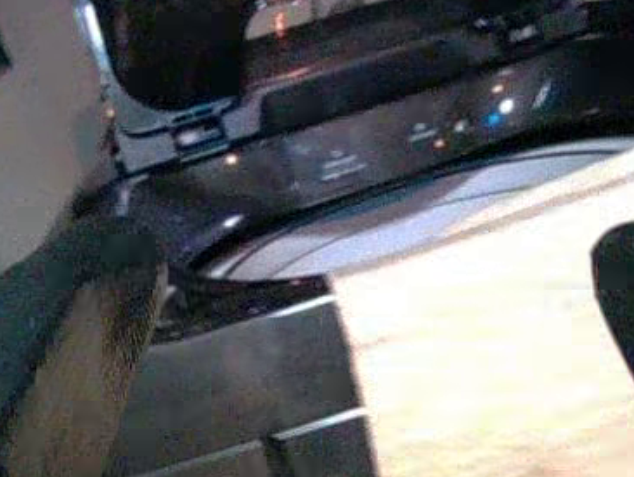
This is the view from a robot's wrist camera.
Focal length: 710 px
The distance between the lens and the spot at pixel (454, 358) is 25.7 centimetres.
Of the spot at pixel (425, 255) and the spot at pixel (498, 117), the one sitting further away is the spot at pixel (498, 117).
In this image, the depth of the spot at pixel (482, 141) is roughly 62.6 centimetres.
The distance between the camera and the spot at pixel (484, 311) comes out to 25.5 centimetres.
